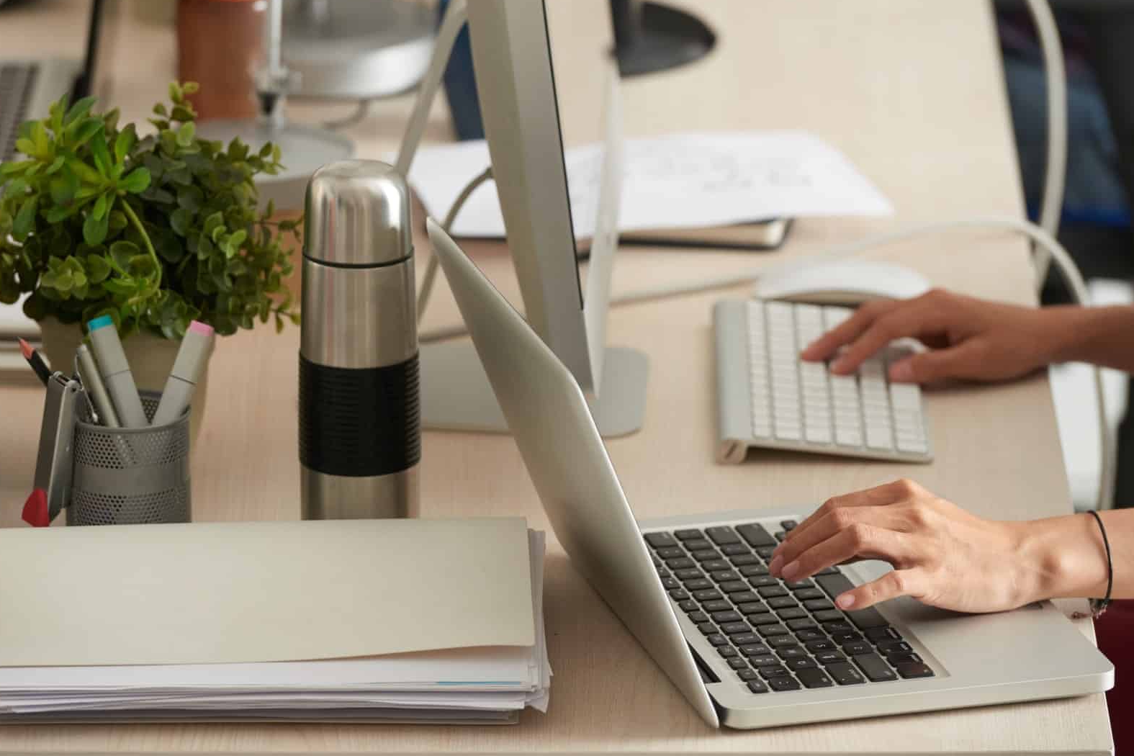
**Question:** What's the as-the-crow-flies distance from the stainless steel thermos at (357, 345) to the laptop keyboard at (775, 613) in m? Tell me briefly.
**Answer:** Approximately 0.29 m.

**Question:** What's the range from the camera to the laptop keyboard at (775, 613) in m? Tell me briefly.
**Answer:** Roughly 1.46 m from the viewpoint.

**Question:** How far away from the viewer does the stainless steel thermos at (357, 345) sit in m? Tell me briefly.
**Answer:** 1.46 m from the camera.

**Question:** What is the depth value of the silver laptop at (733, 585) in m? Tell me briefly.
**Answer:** It's roughly 1.49 m from the lens.

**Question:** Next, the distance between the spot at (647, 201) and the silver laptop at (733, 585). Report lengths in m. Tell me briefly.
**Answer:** The distance is about 0.66 m.

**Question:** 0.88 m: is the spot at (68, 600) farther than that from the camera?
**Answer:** Yes.

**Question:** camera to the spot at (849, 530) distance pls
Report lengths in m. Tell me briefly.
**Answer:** About 1.45 m from the camera.

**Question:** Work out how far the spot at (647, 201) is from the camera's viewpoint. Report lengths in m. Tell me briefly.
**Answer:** Estimated at 2.10 m.

